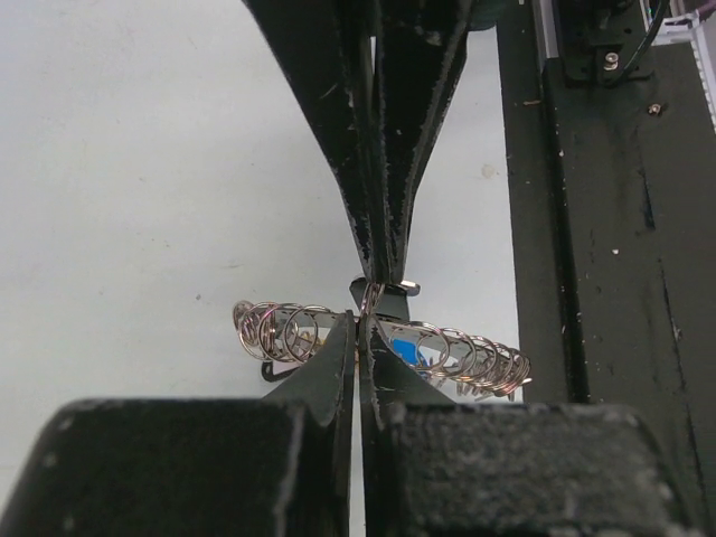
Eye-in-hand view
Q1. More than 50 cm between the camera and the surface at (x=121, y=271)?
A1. no

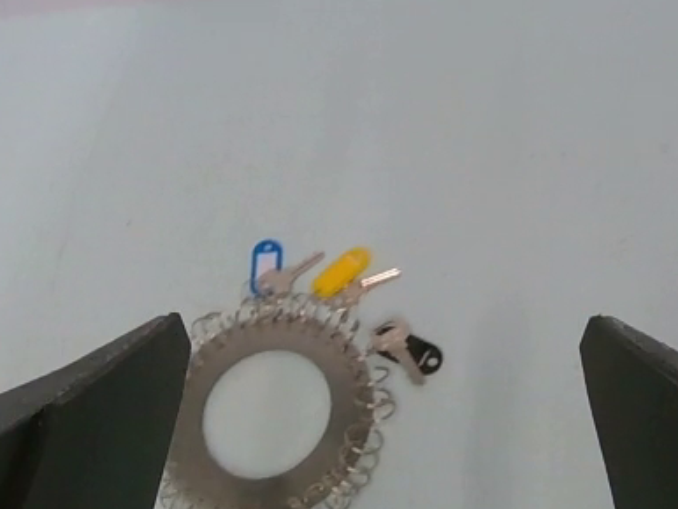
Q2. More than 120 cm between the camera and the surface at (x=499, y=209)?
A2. no

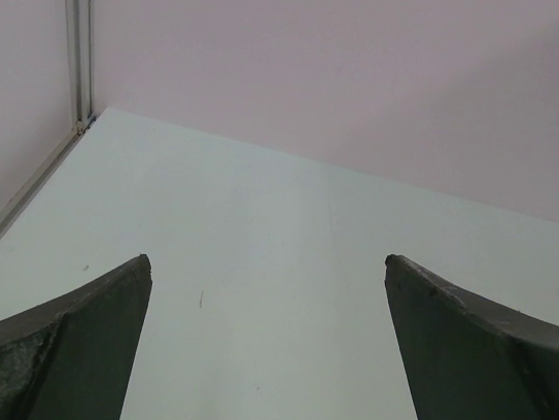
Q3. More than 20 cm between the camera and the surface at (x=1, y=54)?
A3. yes

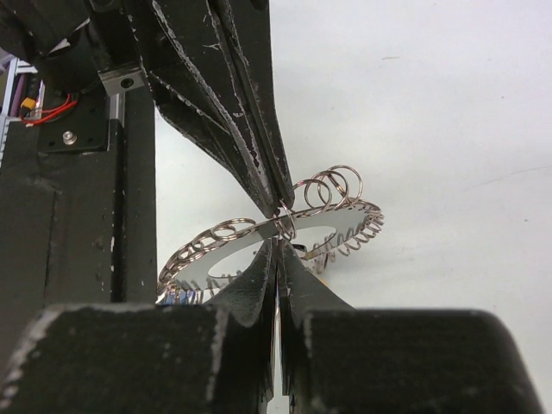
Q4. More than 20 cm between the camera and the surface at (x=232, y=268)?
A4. yes

